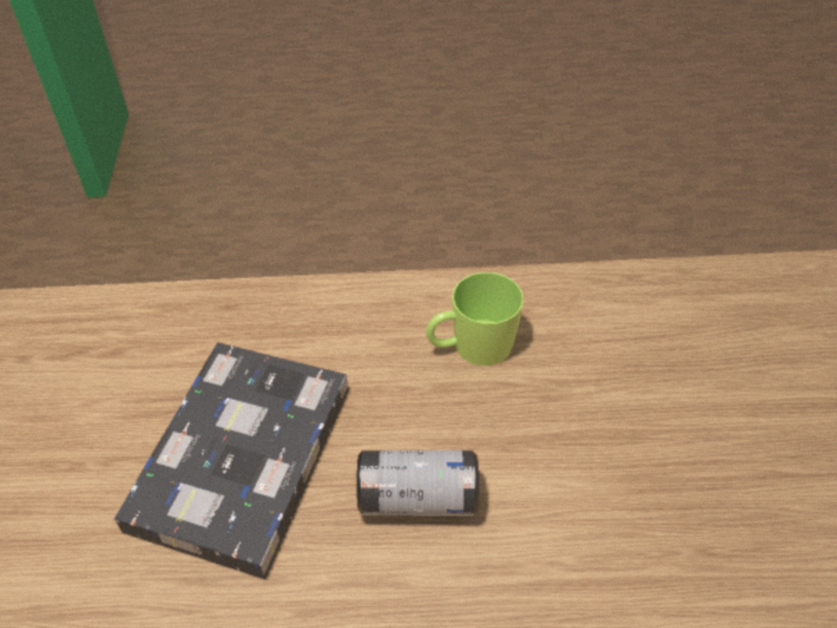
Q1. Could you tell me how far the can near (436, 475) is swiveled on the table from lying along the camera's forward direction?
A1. 90 degrees

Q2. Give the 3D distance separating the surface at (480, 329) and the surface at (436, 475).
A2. 190 mm

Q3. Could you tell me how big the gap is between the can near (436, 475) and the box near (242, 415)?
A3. 51 mm

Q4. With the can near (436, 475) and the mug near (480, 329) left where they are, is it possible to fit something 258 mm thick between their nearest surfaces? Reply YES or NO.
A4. NO

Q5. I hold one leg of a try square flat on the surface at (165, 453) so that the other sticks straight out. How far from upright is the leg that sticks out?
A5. 0 degrees

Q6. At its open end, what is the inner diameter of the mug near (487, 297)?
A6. 77 mm

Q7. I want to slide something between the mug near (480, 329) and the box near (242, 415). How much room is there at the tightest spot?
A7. 103 mm

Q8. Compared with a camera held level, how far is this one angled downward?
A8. 49 degrees

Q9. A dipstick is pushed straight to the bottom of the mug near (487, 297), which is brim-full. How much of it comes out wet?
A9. 78 mm

